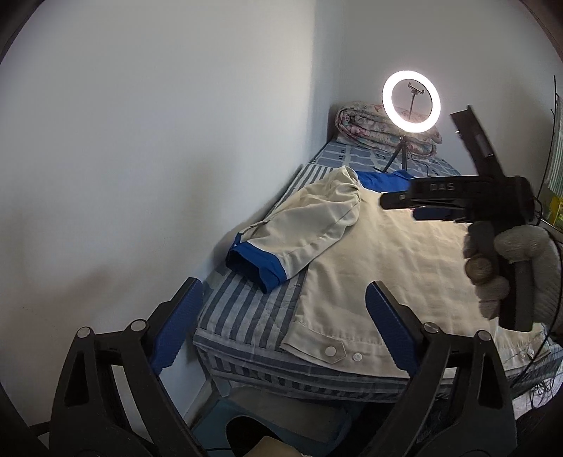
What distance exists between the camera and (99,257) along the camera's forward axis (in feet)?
0.506

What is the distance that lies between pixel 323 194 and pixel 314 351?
457 mm

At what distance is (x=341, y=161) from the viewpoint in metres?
1.004

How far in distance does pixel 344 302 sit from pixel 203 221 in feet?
0.836

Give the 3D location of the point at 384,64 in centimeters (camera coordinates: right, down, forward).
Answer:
(84.1, -129.8, 126.6)

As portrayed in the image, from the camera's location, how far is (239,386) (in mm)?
448

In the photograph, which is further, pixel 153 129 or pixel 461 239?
pixel 461 239

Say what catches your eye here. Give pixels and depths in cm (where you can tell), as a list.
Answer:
- folded quilt (366, 127): 125.5 cm
- white wall (158, 141): 19.9 cm
- tripod (410, 102)
- beige jacket (397, 267): 36.6 cm
- striped bed (242, 309): 30.4 cm
- blue cuff (253, 264): 33.1 cm

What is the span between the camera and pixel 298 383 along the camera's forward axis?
237mm

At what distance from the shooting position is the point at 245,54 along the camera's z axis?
28.3 centimetres

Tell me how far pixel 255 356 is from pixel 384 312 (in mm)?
230

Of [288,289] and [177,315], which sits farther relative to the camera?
[288,289]

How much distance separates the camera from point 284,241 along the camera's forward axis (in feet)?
1.385

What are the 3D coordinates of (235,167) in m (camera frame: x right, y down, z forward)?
(-0.085, -0.101, 0.380)

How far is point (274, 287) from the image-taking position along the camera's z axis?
0.341 metres

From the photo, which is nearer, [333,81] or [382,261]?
[382,261]

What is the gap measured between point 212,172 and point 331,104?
125.2 cm

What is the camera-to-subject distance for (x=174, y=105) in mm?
202
